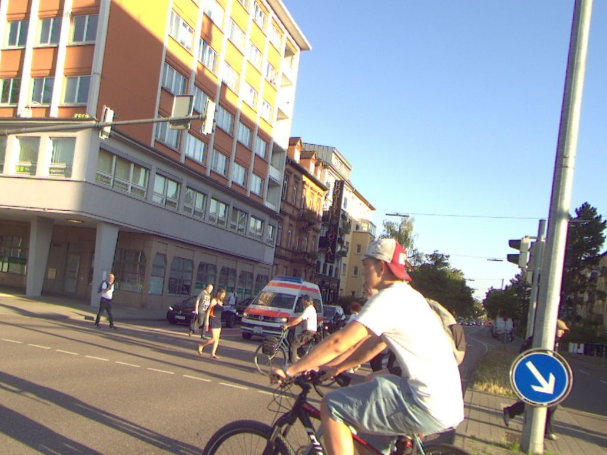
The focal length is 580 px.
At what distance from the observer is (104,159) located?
89.1 ft

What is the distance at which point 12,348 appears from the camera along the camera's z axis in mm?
9823

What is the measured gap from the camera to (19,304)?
22.7 metres

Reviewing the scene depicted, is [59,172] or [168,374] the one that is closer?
[168,374]

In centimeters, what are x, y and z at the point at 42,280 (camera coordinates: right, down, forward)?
(-1370, 260, 2892)

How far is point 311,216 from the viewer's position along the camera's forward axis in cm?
5669

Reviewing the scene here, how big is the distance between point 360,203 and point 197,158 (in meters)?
46.2

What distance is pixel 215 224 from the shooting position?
3817 centimetres

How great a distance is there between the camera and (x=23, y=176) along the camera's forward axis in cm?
2621

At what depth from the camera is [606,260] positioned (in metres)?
78.7

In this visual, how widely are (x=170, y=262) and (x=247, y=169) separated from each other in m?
12.4

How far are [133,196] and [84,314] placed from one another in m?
7.97

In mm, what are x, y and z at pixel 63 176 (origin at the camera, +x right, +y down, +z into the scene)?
(-11028, -2258, 25679)

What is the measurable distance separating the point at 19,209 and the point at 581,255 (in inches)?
2374

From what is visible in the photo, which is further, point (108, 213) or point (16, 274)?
point (16, 274)

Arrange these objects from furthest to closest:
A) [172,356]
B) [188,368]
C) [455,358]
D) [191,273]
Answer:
[191,273], [172,356], [188,368], [455,358]

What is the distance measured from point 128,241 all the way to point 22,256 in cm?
872

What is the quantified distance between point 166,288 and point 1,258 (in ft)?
36.8

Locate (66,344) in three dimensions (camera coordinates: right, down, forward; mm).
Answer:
(-5134, 2396, 11871)

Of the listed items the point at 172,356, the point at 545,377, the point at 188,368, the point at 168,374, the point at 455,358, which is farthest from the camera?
the point at 172,356

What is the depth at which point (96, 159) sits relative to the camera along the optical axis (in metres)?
25.8

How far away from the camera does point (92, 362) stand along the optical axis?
9.63m

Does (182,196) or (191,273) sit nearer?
(182,196)
